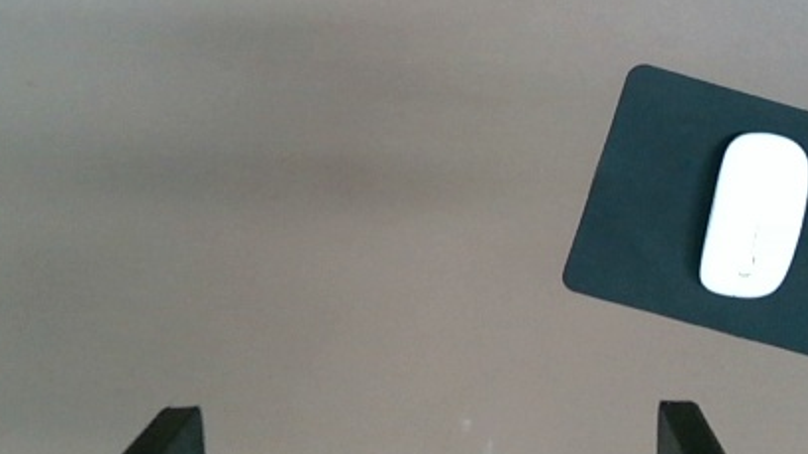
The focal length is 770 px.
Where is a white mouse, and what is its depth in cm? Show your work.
Position in the image: (765, 177)
Opposite edges: (740, 296), (773, 133)
Apparent size = sqrt((773 - 740)**2 + (296 - 133)**2) = 166 px
True size ~ 11.0 cm
Distance from the camera = focal length * true size / apparent size = 770 * 11.0 / 166 = 51.0 cm
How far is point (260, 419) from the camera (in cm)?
55.6
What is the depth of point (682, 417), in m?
0.139
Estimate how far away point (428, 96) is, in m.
0.500
